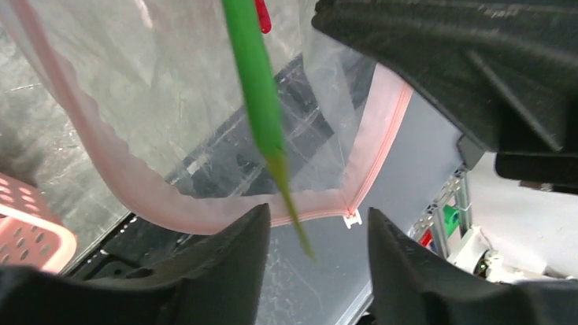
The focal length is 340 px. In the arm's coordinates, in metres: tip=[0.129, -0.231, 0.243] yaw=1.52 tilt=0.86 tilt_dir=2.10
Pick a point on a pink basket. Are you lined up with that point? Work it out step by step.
Pink basket: at (38, 242)
Spot straight below the gripper: (144, 107)
Gap right in the picture ~ -0.101 m
Gap up in the picture ~ -0.063 m
Picture right, in the arm's axes = (cos(yaw), sin(yaw)) = (cos(1.52), sin(1.52)) = (0.051, 0.999)
Picture up, in the arm's axes = (-sin(yaw), cos(yaw)) = (-0.999, 0.051)
Move = gap right * picture right + gap up * picture up = -0.101 * (0.051, 0.999) + (-0.063) * (-0.999, 0.051) = (0.058, -0.104) m
New position = tip + move = (0.129, -0.231) + (0.058, -0.104) = (0.187, -0.335) m
Distance to move = sqrt(0.058**2 + (-0.104)**2) = 0.119 m
Lined up (within 0.02 m)? 0.119 >= 0.02, so no
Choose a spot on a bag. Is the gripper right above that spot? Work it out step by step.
Bag: at (124, 43)
Spot straight below the gripper: (144, 107)
Gap right in the picture ~ -0.005 m
Gap up in the picture ~ 0.054 m
Picture right, in the arm's axes = (cos(yaw), sin(yaw)) = (cos(1.52), sin(1.52)) = (0.051, 0.999)
Picture up, in the arm's axes = (-sin(yaw), cos(yaw)) = (-0.999, 0.051)
Move = gap right * picture right + gap up * picture up = -0.005 * (0.051, 0.999) + 0.054 * (-0.999, 0.051) = (-0.054, -0.002) m
New position = tip + move = (0.129, -0.231) + (-0.054, -0.002) = (0.075, -0.233) m
Distance to move = sqrt((-0.054)**2 + (-0.002)**2) = 0.054 m
Lined up (within 0.02 m)? 0.054 >= 0.02, so no
